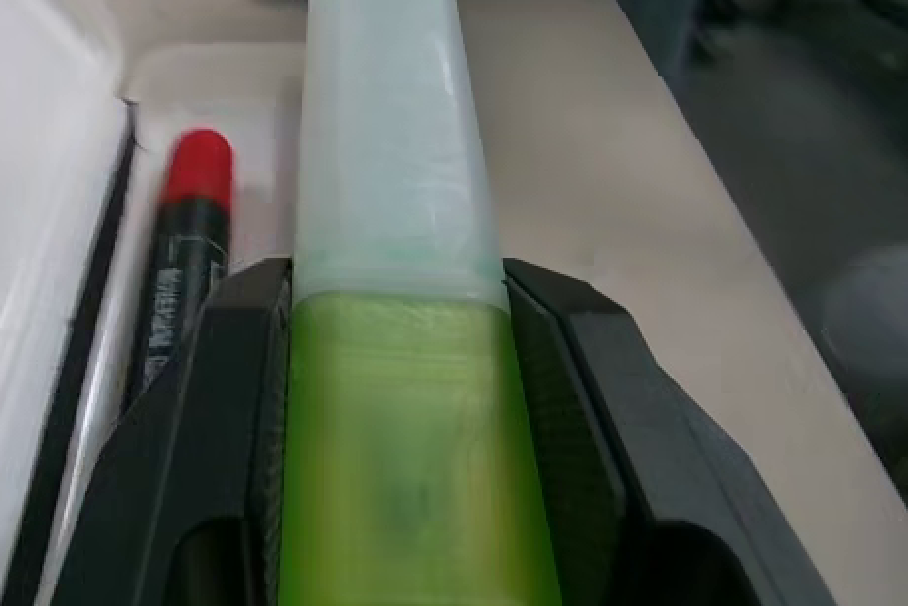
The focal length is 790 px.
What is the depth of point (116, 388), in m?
0.172
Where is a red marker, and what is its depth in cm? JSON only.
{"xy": [191, 225], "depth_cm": 18.9}
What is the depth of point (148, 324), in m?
0.167
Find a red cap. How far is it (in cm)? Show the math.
Pixel: (201, 173)
Edges: (171, 163), (232, 172)
Apparent size = √((232 − 171)² + (172 − 163)²) = 62 px
Physical size ≈ 1.6 cm
Depth = focal length × physical size / apparent size = 790 × 1.6 / 62 = 20.4 cm
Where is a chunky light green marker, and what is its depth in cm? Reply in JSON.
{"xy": [416, 547], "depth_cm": 7.2}
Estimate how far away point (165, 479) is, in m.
0.061
